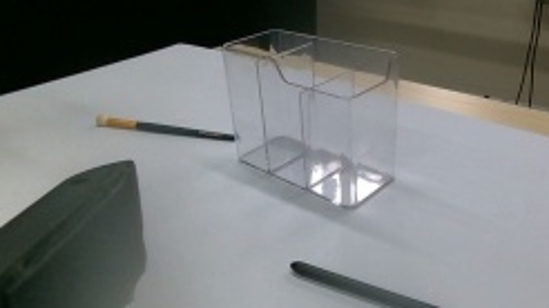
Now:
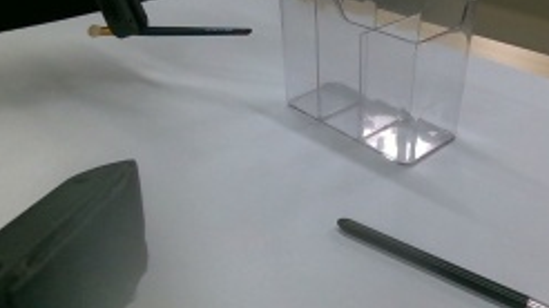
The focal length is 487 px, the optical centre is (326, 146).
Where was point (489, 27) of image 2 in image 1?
[425, 72]
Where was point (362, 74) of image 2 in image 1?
[304, 129]
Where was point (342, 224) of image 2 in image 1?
[295, 267]
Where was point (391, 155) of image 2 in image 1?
[336, 199]
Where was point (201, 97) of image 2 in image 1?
[156, 159]
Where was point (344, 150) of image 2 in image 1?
[293, 199]
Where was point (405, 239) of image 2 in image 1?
[352, 276]
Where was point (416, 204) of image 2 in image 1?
[361, 242]
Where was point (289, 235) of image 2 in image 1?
[246, 282]
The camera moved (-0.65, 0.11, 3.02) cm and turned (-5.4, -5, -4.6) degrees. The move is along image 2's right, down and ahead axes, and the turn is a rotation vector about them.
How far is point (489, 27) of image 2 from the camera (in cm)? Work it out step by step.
In image 1: (425, 72)
Lens distortion: small
Without the rotation = (425, 72) rotated by (5.4, 5, 4.6) degrees = (480, 32)
Parallax in x = 480 - 489 = -9 px, too small to triangulate
Depth by eye: about 160.1 cm
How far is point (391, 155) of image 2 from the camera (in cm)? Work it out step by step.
In image 1: (336, 199)
Lens distortion: small
Without the rotation = (336, 199) rotated by (5.4, 5, 4.6) degrees = (376, 155)
Parallax in x = 376 - 391 = -15 px
Pixels from centre = 376 - 326 = 50 px
Depth = (focal length * move right - pixels from centre * move ahead) / parallax = (487 * (-0.65) - 50 * 3.02) / (-15) = (-316.55 - 151) / (-15) = -467.55 / (-15) = 31.2 cm
